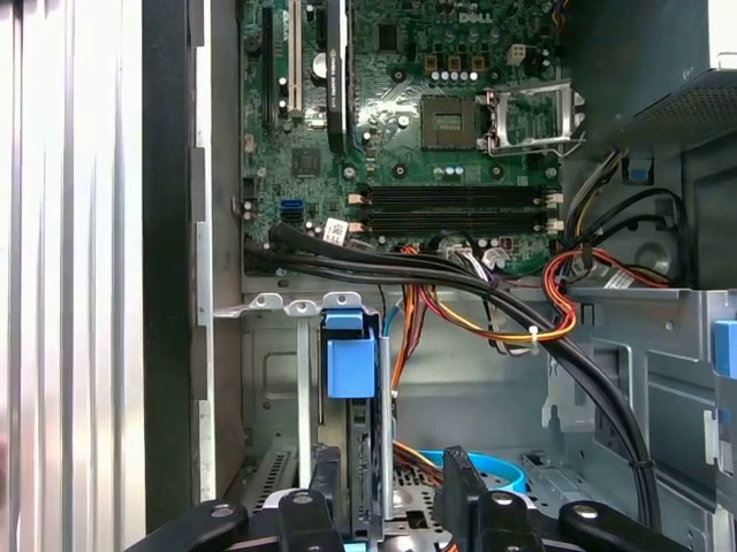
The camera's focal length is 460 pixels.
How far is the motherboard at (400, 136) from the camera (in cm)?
35.5
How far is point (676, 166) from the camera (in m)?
0.366
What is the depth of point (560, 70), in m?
0.357
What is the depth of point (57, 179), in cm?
35.5
